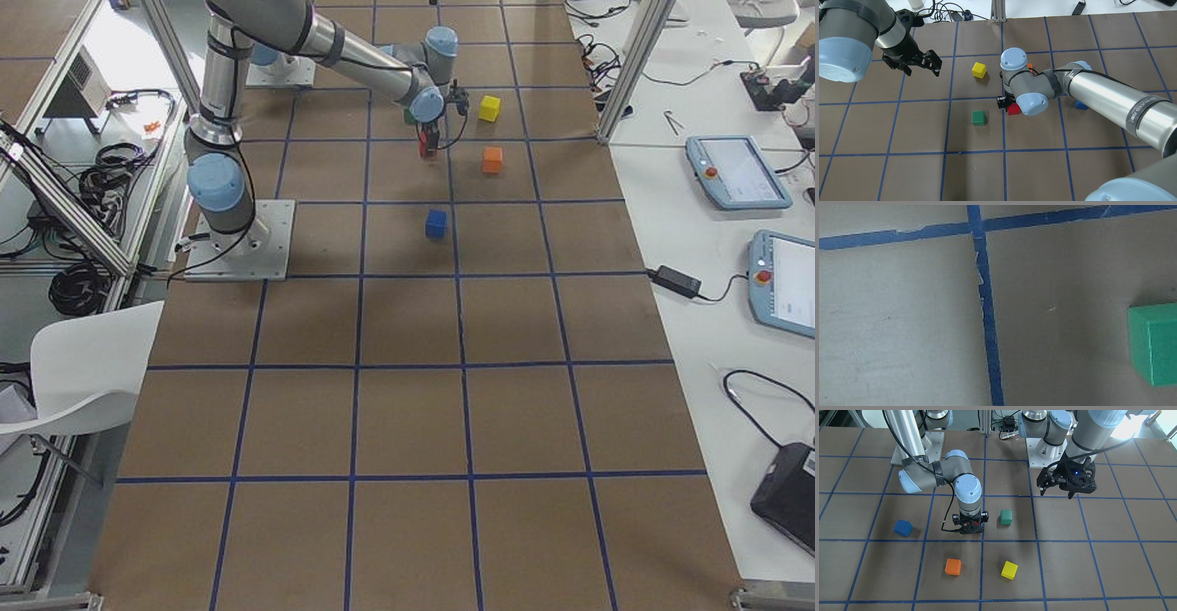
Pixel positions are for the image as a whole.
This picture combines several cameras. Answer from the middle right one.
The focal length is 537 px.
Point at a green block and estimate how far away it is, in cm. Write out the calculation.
Location: (1173, 344)
Endpoints: (1168, 302), (1174, 384)
Apparent span = sqrt((1174 - 1168)**2 + (384 - 302)**2) = 82 px
True span ~ 6.5 cm
Distance = focal length * true span / apparent span = 537 * 6.5 / 82 = 42.6 cm
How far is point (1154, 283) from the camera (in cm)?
44.0
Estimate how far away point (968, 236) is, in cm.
43.0
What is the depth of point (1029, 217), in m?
0.430
